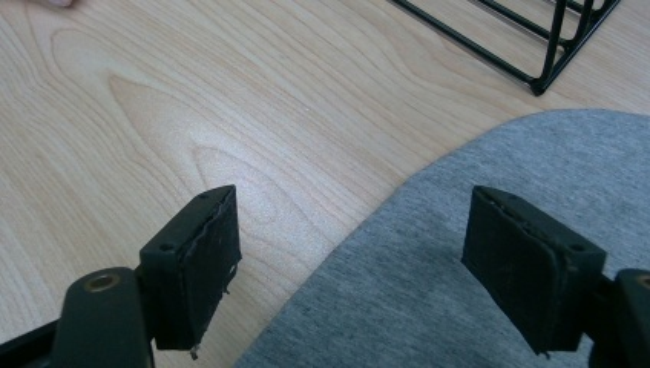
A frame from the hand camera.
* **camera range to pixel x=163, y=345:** 0.066 meters
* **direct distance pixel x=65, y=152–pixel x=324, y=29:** 0.126 meters
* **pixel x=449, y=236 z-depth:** 0.115 meters
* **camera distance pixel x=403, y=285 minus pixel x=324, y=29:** -0.054 meters
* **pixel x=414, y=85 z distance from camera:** 0.152 meters
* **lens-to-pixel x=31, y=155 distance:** 0.131 meters
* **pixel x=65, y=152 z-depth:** 0.132 meters
